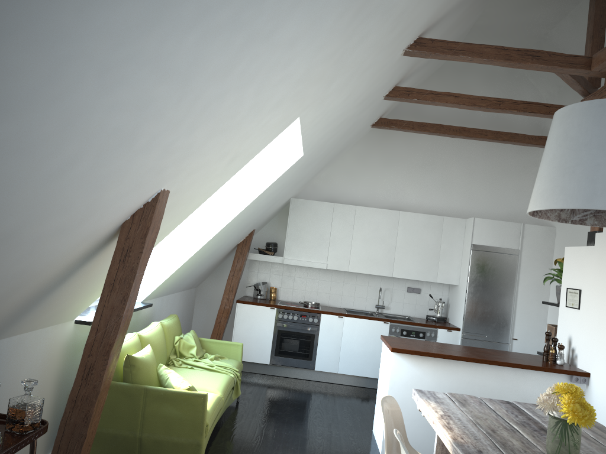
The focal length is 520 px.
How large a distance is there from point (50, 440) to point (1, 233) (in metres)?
2.32

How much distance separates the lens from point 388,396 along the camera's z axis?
3.27m

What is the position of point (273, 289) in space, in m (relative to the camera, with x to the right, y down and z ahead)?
(-0.41, 0.89, 7.42)

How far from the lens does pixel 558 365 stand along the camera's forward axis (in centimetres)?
462

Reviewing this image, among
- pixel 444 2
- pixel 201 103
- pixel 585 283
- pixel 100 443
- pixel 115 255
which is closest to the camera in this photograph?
pixel 201 103

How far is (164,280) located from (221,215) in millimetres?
846

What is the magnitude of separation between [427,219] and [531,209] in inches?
183

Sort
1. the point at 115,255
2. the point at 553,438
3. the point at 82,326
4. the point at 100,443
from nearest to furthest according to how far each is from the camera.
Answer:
the point at 553,438
the point at 115,255
the point at 100,443
the point at 82,326

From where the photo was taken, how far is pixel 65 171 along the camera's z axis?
1.85 meters

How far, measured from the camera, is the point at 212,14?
67.7 inches

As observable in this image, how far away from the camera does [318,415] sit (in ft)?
17.6

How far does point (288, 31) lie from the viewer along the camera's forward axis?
7.59 feet

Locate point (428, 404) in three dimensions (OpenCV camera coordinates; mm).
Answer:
(778, 1100, 3247)

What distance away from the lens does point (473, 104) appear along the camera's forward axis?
19.3ft

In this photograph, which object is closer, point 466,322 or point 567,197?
point 567,197

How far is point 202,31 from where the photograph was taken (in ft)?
5.77

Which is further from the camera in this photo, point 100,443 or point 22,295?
point 100,443

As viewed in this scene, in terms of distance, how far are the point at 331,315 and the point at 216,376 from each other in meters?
2.45

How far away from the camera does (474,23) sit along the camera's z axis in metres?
6.62

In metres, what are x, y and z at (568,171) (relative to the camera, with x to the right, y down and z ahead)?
(1.19, -0.25, 2.35)

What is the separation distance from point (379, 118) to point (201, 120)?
5.16 metres

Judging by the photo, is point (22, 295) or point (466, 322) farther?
point (466, 322)

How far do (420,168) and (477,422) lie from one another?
5.09m
